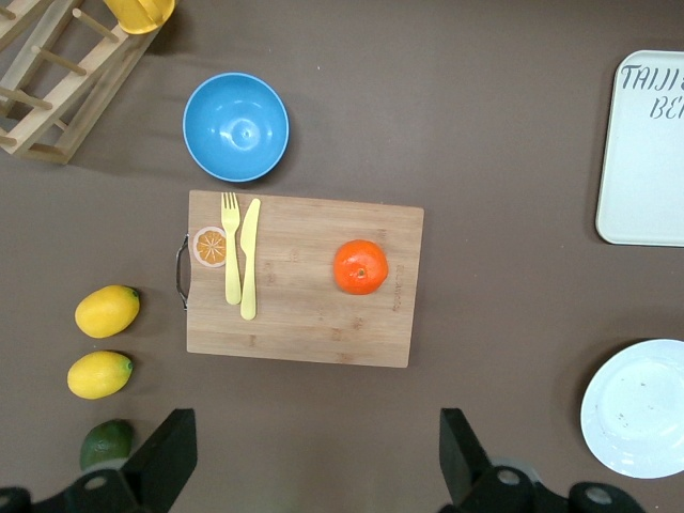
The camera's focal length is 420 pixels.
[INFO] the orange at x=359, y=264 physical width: 2.8 inches
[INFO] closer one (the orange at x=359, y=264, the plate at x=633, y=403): the orange
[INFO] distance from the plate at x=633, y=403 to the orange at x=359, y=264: 19.3 inches
